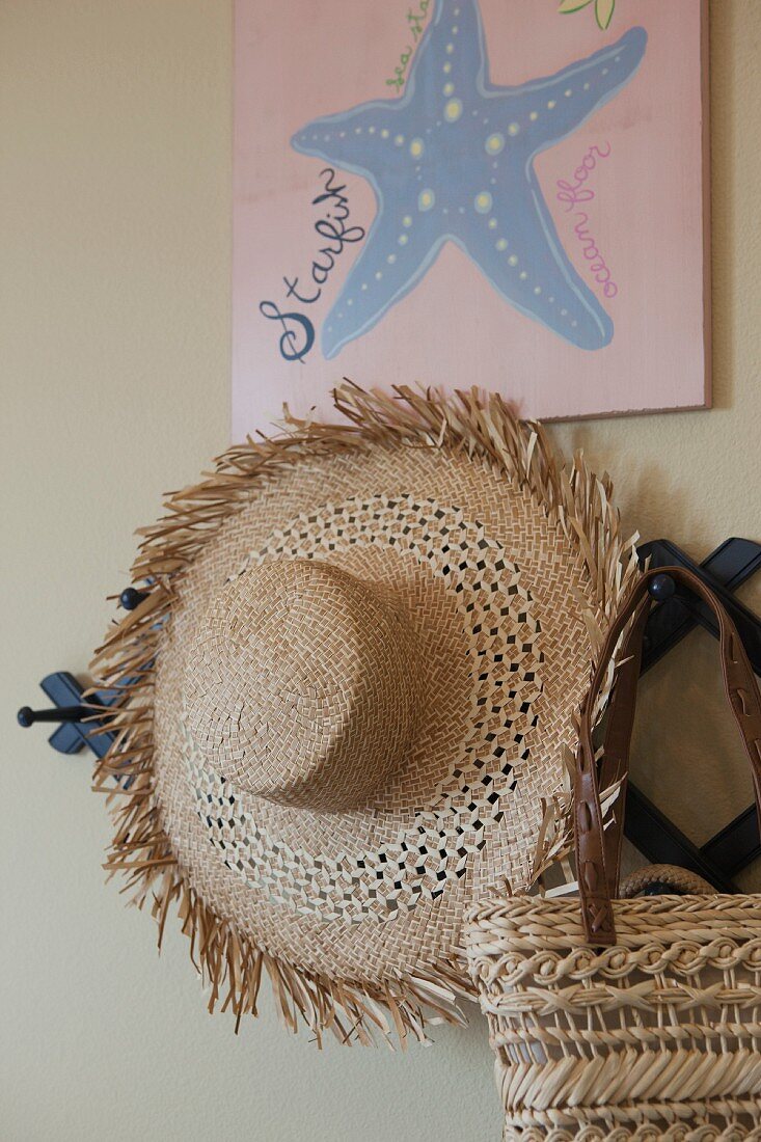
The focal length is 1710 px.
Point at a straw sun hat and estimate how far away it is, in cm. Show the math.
Position in the image: (354, 701)
Edge pixels: (240, 1016), (464, 396)
Size in pixels = √((464 − 240)² + (1016 − 396)²) = 659 px
Actual size ≈ 47.9 cm
Depth = focal length × actual size ÷ size in pixels = 1710 × 47.9 ÷ 659 = 124.3 cm
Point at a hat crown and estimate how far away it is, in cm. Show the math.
Position in the image: (302, 685)
Edge pixels: (279, 560), (327, 809)
Size in pixels = √((327 − 279)² + (809 − 560)²) = 254 px
Actual size ≈ 17.3 cm
Depth = focal length × actual size ÷ size in pixels = 1710 × 17.3 ÷ 254 = 116.5 cm
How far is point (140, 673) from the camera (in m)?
1.414
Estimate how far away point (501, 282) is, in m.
1.314
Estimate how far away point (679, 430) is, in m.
1.257
